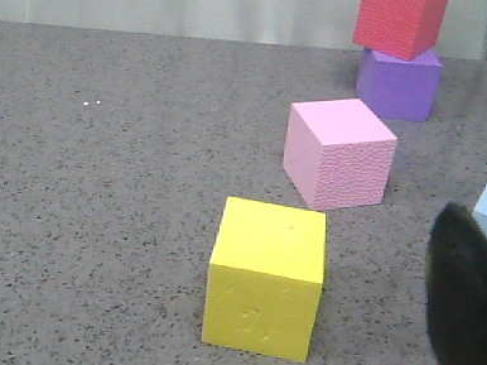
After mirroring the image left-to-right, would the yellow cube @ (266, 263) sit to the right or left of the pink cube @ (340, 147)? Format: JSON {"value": "right"}
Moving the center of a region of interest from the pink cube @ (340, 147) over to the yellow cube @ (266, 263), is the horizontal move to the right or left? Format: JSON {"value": "left"}
